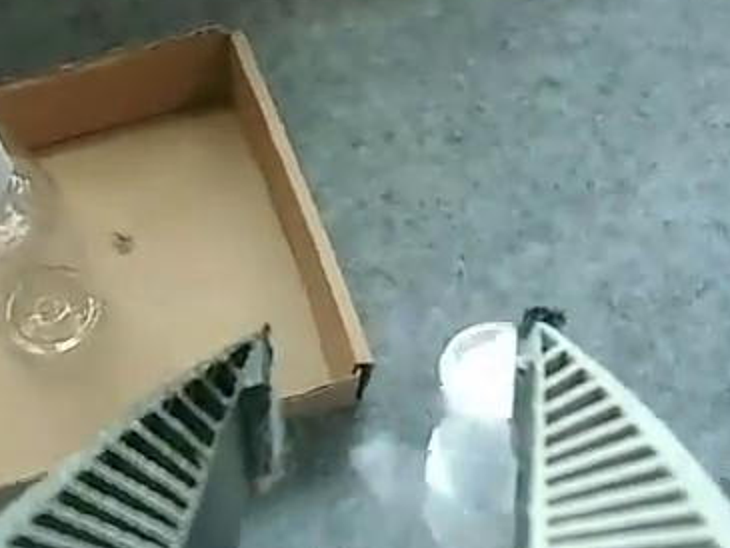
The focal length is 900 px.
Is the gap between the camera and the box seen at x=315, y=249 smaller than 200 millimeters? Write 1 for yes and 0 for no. 0
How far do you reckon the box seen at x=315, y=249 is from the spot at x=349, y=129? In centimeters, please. About 8.9 centimeters.
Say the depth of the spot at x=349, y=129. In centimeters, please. It's 39.1 centimeters away.
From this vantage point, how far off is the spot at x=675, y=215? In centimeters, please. About 38.2 centimeters.
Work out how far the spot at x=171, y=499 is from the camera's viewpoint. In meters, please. The depth is 0.101 meters.
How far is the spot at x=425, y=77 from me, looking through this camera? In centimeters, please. 40.5 centimeters.
